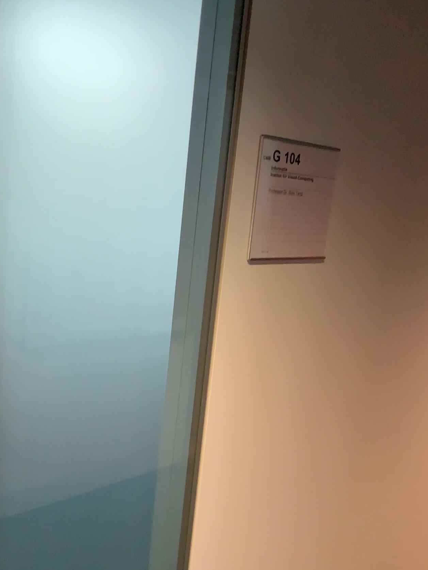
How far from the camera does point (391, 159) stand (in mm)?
1185

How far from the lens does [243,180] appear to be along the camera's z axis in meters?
0.91

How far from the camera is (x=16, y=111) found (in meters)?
0.75

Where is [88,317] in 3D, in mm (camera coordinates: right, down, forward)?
(-206, 53, 889)

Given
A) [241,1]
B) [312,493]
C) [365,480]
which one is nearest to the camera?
[241,1]

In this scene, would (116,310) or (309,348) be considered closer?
(116,310)

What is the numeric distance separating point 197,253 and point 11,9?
17.5 inches

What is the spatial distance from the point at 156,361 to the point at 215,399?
13 centimetres

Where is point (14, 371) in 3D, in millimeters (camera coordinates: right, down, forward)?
(-302, 130, 822)

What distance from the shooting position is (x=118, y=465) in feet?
3.25

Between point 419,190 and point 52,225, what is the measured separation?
34.7 inches

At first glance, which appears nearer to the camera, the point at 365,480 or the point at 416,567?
the point at 365,480

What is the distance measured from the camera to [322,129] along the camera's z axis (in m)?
1.01

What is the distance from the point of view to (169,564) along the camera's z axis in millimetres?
1028

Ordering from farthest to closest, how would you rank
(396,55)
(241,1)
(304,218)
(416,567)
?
(416,567) → (396,55) → (304,218) → (241,1)

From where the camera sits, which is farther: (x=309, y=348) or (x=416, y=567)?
(x=416, y=567)

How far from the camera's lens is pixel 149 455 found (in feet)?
3.38

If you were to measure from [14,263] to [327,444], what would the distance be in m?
0.82

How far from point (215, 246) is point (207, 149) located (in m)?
0.16

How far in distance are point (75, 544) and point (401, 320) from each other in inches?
35.4

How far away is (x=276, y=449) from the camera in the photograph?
1.12m

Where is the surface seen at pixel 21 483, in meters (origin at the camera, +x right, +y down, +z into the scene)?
(-0.31, 0.31, 0.87)

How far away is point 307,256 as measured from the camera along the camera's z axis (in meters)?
1.05
